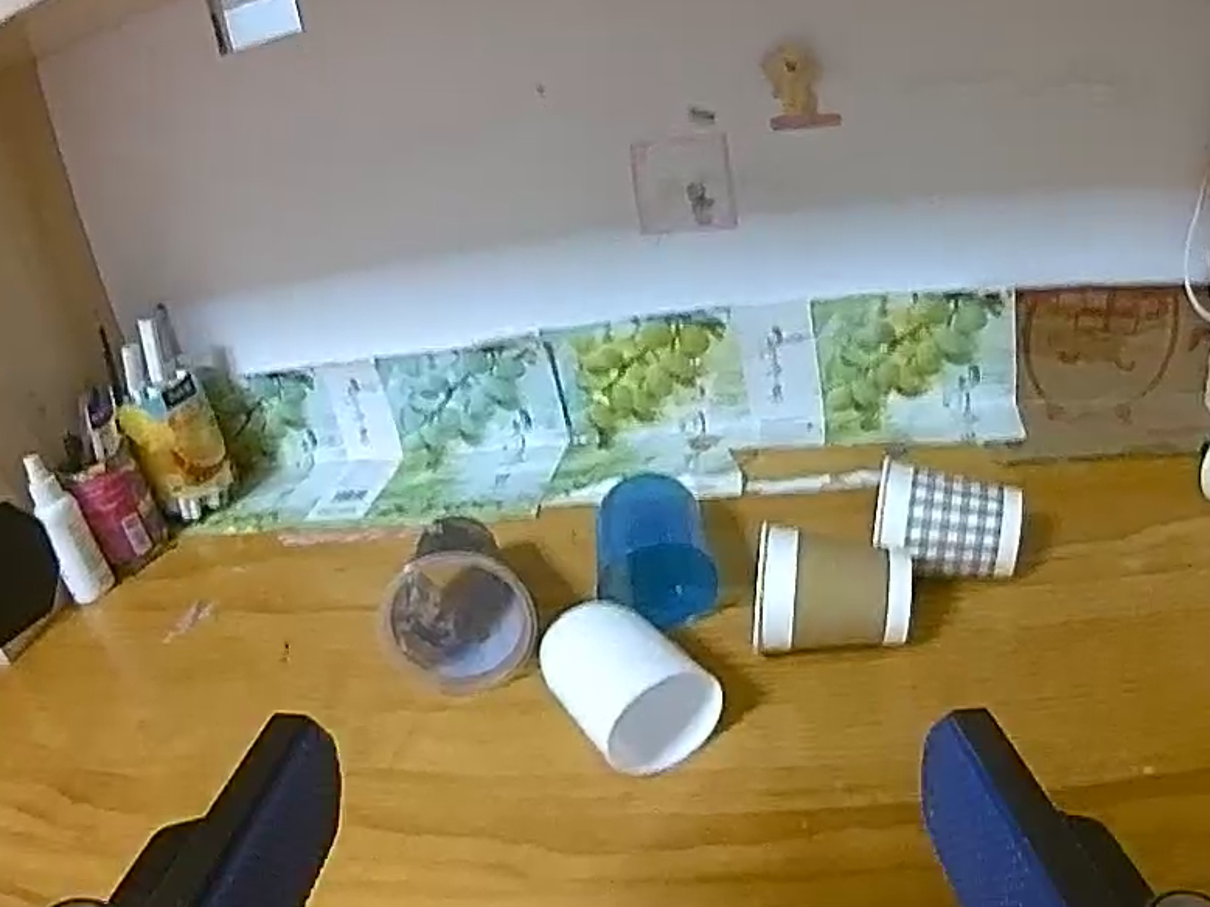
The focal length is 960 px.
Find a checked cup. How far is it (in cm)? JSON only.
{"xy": [951, 521], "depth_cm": 52.1}
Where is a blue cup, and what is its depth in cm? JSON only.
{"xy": [656, 544], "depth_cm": 54.6}
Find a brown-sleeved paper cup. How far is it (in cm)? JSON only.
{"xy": [831, 590], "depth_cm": 49.1}
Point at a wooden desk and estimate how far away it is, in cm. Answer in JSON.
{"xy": [777, 867], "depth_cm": 40.3}
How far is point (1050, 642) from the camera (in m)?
0.49
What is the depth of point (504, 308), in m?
0.74
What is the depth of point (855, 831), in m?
0.41
